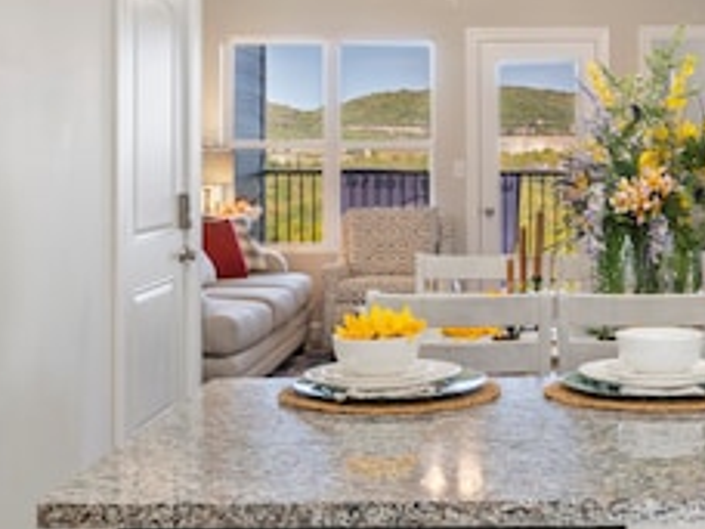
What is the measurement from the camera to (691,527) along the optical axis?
4.93 feet

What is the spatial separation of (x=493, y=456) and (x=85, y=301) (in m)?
2.89

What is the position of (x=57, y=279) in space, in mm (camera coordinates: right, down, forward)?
(-866, 37, 4165)

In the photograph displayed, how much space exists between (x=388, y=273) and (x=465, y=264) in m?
4.52

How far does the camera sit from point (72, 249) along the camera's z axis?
4.29m

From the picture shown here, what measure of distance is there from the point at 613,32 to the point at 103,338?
5.37 meters

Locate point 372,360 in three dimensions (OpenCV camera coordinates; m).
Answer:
(0.03, 0.15, 2.08)

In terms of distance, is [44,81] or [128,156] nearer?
[44,81]

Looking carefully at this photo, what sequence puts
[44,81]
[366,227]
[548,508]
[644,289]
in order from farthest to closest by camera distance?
[366,227]
[44,81]
[644,289]
[548,508]

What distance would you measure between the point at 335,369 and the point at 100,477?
21.0 inches

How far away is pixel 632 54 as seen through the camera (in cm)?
895

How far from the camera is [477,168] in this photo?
9.15 metres

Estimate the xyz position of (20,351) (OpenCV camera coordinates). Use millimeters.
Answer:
(-904, 230, 3901)

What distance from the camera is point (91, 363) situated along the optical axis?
177 inches

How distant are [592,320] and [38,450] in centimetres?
178

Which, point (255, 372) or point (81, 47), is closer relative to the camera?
point (81, 47)

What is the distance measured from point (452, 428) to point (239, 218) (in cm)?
701

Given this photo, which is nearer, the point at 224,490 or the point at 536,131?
the point at 224,490

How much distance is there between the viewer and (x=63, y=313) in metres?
4.23

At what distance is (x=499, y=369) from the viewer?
3.16 metres

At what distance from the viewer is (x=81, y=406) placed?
4.39 meters

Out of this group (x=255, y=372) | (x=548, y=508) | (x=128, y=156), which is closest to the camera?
(x=548, y=508)

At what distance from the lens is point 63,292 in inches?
166
